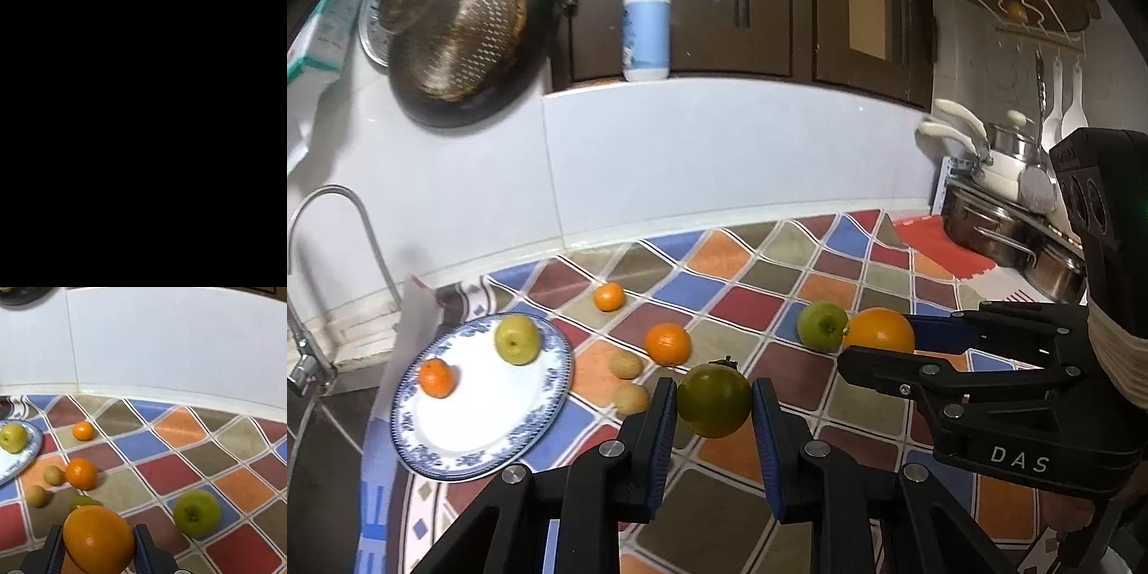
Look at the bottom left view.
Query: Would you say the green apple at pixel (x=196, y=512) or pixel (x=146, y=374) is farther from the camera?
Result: pixel (x=146, y=374)
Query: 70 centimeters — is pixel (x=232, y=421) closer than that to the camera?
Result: yes
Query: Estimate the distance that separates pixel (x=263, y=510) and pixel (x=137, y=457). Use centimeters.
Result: 19.1 centimeters
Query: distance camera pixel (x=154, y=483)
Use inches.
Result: 11.9 inches
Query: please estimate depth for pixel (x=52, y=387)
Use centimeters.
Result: 46.5 centimeters
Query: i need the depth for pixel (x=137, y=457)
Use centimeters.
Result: 34.7 centimeters
